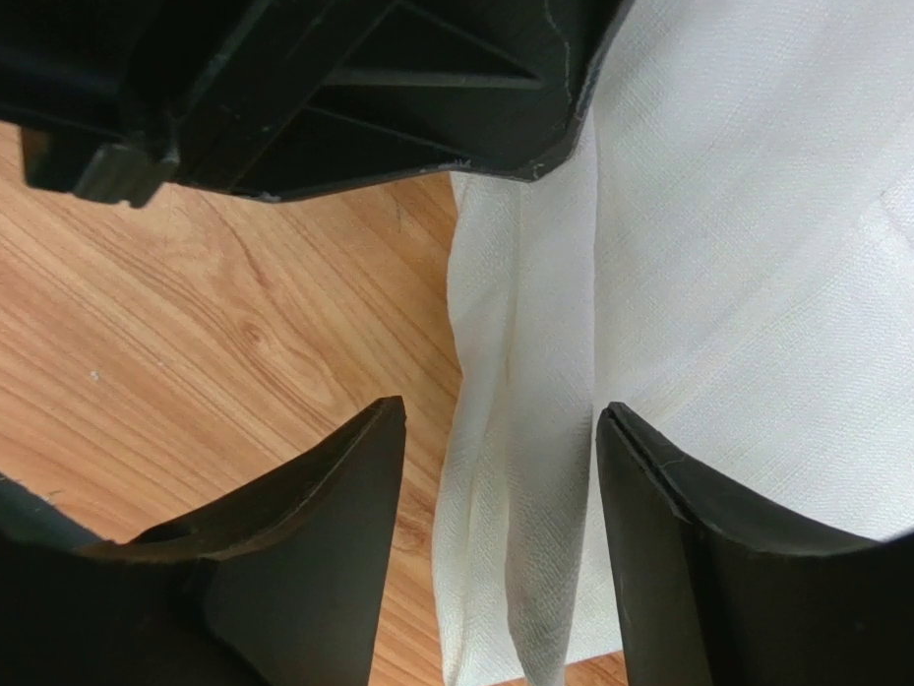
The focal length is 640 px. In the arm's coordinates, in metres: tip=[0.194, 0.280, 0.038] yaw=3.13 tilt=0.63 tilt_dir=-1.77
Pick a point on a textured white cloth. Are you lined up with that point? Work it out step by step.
Textured white cloth: at (816, 262)
Where the gripper would land if lowered straight down: (497, 415)
Error right in the image ≈ 0.091 m
Error up in the image ≈ 0.030 m
Image right, in the arm's axes = (cos(yaw), sin(yaw)) = (cos(3.13), sin(3.13)) = (-1.000, 0.012)
Image up, in the arm's axes = (-sin(yaw), cos(yaw)) = (-0.012, -1.000)
Move = error right · image right + error up · image up = 0.091 · (-1.000, 0.012) + 0.030 · (-0.012, -1.000) = (-0.091, -0.029) m
Target = tip + move = (0.194, 0.280) + (-0.091, -0.029) = (0.103, 0.251) m
Distance to move = √((-0.091)² + (-0.029)²) = 0.096 m
Lined up (within 0.02 m)? 0.096 ≥ 0.02, so no
